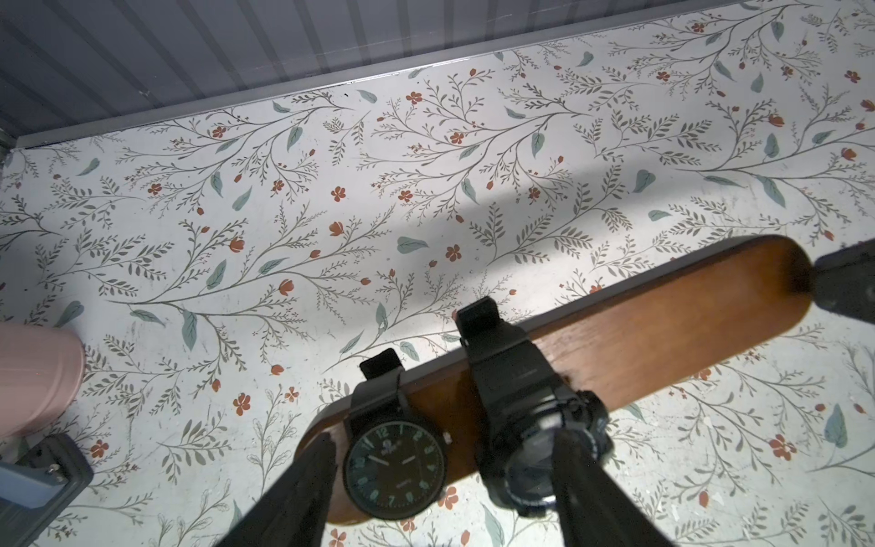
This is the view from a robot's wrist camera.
**Question:** How far away is the chunky watch at [533, 405] from the hand's fingertips?
**Answer:** Approximately 0.04 m.

